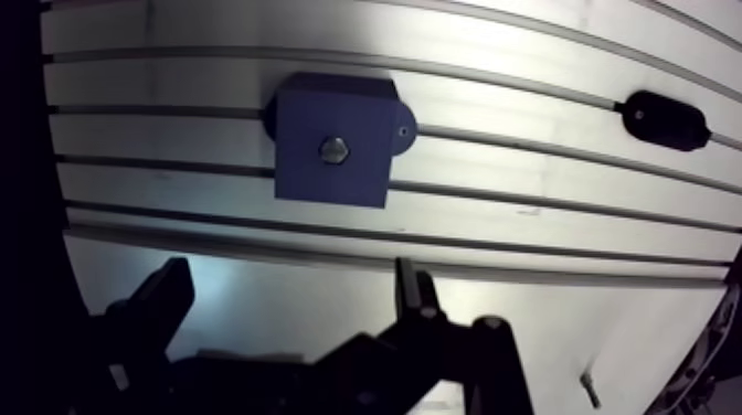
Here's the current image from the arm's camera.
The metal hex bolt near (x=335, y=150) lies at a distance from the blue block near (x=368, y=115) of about 30 millimeters.
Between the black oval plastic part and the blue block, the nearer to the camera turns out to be the blue block.
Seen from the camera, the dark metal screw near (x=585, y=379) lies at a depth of 455 millimeters.
